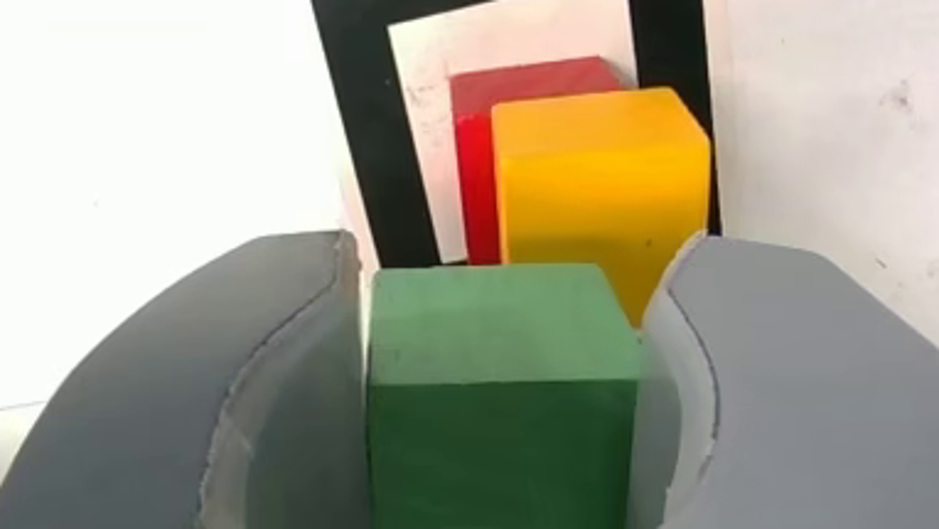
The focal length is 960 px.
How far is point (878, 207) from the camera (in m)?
0.265
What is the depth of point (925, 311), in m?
0.278
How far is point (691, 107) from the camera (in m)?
0.256
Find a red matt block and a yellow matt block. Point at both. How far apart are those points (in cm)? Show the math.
Red matt block: pixel (551, 79), depth ≈ 24.5 cm
Yellow matt block: pixel (601, 173), depth ≈ 18.3 cm
Offset in the image plane ≈ 3.4 cm
Depth offset = 24.5 - 18.3 = 6.2 cm
Distance = √(offset in the image plane² + depth offset²) = √(3.4² + 6.2²) = 7.1 cm
